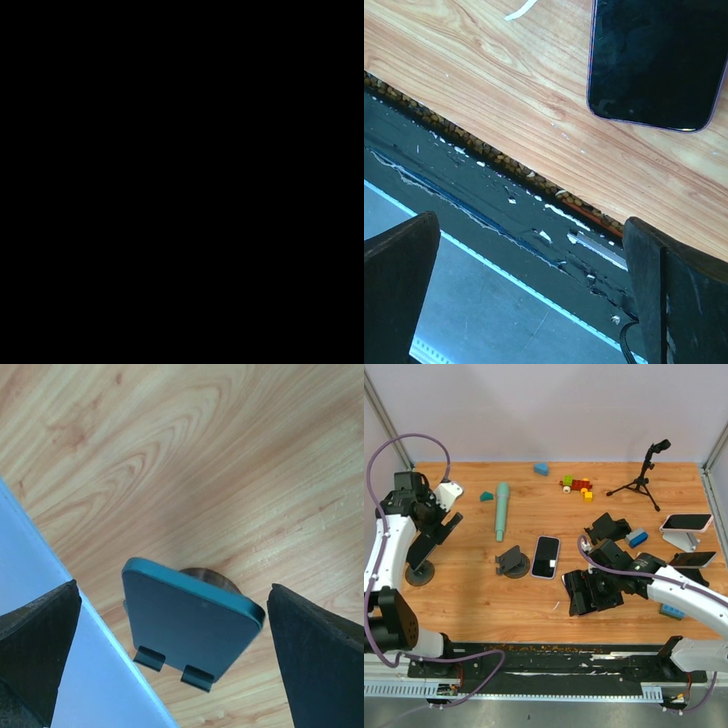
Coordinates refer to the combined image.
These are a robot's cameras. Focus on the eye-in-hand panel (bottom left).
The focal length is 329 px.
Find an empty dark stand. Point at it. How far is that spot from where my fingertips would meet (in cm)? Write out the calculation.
Where the fingertips would meet: pixel (173, 587), depth ~ 14.9 cm
Empty dark stand: pixel (190, 626), depth ~ 17.6 cm
Forward = object depth - fingertip depth = 17.6 - 14.9 = 2.7 cm
Right of the fingertips ~ 0.9 cm
Down from the fingertips ~ 2.4 cm
Total distance = sqrt(forward**2 + right**2 + down**2) = sqrt(2.7**2 + 0.9**2 + 2.4**2) = 3.7 cm
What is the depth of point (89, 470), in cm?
32.3
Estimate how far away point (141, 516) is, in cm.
32.0
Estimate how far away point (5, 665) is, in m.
0.082
